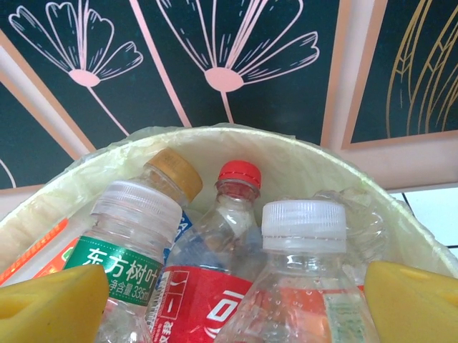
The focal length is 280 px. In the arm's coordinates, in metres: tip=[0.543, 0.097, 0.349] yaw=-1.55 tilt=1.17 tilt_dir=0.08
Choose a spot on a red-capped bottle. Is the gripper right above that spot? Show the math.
Red-capped bottle: at (201, 291)
Where the gripper would land: (250, 315)
Error right in the image ≈ -0.023 m
Error up in the image ≈ 0.010 m
Image right, in the arm's axes = (cos(yaw), sin(yaw)) = (cos(-1.55), sin(-1.55)) = (0.021, -1.000)
Image up, in the arm's axes = (-sin(yaw), cos(yaw)) = (1.000, 0.021)
Move = error right · image right + error up · image up = -0.023 · (0.021, -1.000) + 0.010 · (1.000, 0.021) = (0.010, 0.023) m
Goal = tip + move = (0.543, 0.097) + (0.010, 0.023) = (0.553, 0.120) m
Distance to move = √(0.010² + 0.023²) = 0.025 m
Lined up (within 0.02 m)? 0.025 ≥ 0.02, so no
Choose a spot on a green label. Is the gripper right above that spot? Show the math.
Green label: at (132, 273)
Where the gripper would land: (250, 315)
Error right in the image ≈ -0.059 m
Error up in the image ≈ 0.021 m
Image right, in the arm's axes = (cos(yaw), sin(yaw)) = (cos(-1.55), sin(-1.55)) = (0.021, -1.000)
Image up, in the arm's axes = (-sin(yaw), cos(yaw)) = (1.000, 0.021)
Move = error right · image right + error up · image up = -0.059 · (0.021, -1.000) + 0.021 · (1.000, 0.021) = (0.020, 0.059) m
Goal = tip + move = (0.543, 0.097) + (0.020, 0.059) = (0.563, 0.156) m
Distance to move = √(0.020² + 0.059²) = 0.062 m
Lined up (within 0.02 m)? 0.062 ≥ 0.02, so no
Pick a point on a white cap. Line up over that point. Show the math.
White cap: at (131, 201)
Where the gripper would land: (250, 315)
Error right in the image ≈ -0.063 m
Error up in the image ≈ 0.057 m
Image right, in the arm's axes = (cos(yaw), sin(yaw)) = (cos(-1.55), sin(-1.55)) = (0.021, -1.000)
Image up, in the arm's axes = (-sin(yaw), cos(yaw)) = (1.000, 0.021)
Move = error right · image right + error up · image up = -0.063 · (0.021, -1.000) + 0.057 · (1.000, 0.021) = (0.056, 0.064) m
Goal = tip + move = (0.543, 0.097) + (0.056, 0.064) = (0.599, 0.161) m
Distance to move = √(0.056² + 0.064²) = 0.085 m
Lined up already (within 0.02 m)? 0.085 ≥ 0.02, so no
